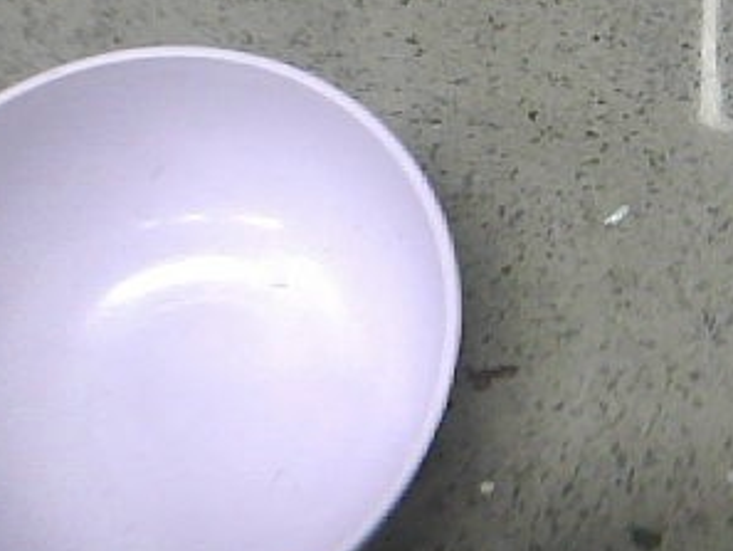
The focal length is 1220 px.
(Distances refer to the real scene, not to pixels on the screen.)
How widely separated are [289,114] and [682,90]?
11.2 centimetres

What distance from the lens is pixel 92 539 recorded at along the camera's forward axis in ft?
0.909

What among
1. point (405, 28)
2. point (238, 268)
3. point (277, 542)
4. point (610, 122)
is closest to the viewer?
point (277, 542)

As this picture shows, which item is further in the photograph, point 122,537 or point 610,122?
point 610,122

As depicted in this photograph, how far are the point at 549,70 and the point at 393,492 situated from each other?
0.151m

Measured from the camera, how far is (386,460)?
26.2 centimetres

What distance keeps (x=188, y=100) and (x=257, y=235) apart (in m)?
0.036

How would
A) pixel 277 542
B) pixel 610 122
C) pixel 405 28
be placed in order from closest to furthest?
pixel 277 542 < pixel 610 122 < pixel 405 28

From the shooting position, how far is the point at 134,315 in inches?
12.00

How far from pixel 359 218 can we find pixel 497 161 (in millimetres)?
58

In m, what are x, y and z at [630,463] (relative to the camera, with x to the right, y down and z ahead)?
(0.063, 0.045, 0.285)

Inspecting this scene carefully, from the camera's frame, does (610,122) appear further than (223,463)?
Yes

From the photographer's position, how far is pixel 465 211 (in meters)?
0.321

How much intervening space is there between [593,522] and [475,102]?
12.1 centimetres

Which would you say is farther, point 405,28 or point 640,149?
point 405,28

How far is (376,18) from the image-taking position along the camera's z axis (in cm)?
35.2

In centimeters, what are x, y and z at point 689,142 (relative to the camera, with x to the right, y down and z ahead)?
(8.5, -3.5, 32.1)

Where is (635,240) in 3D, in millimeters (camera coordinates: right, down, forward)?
(69, -9, 310)

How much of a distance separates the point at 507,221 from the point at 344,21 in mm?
80

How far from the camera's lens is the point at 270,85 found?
0.281m

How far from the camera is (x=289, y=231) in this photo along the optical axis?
299mm

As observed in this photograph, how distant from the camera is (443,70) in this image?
1.119ft

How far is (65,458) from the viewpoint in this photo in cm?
28.9
